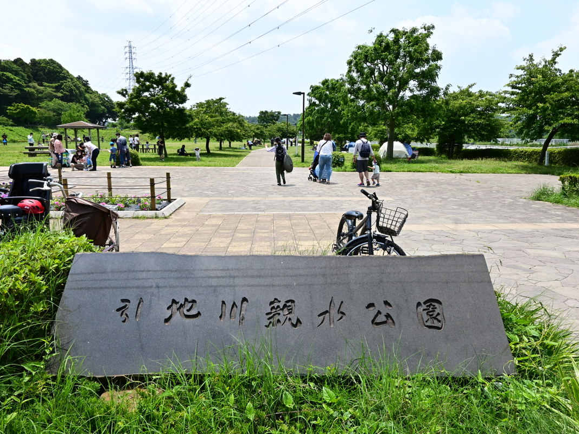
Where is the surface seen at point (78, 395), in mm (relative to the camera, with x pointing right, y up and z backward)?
(-1250, -1058, -2472)

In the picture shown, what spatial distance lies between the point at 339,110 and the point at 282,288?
154ft

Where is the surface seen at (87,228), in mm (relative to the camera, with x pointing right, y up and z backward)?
(-2046, -112, -4209)

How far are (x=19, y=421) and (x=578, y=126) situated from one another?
85.7 feet

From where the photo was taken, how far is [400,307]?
2.84 m

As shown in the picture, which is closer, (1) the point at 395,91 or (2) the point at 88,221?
(2) the point at 88,221

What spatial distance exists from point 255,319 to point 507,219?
7.71 meters

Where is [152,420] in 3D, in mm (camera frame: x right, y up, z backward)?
(-749, -1112, -2283)

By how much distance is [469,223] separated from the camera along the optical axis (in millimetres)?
8335

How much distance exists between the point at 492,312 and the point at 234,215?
675 cm

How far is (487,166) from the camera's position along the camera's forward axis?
25.0 m

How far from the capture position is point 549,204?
1097 cm

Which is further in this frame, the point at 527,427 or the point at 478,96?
the point at 478,96

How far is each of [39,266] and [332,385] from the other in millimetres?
2057

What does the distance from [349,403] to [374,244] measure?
172 centimetres

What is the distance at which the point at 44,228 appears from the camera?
3.57 m

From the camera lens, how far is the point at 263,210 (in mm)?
9636

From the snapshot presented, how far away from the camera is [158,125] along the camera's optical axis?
1104 inches

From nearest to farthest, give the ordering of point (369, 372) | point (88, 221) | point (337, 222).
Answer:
1. point (369, 372)
2. point (88, 221)
3. point (337, 222)

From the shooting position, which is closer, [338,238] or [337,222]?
[338,238]

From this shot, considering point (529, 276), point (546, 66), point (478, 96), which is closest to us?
point (529, 276)

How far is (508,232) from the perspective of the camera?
7534 mm

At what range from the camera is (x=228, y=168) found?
22.9 m
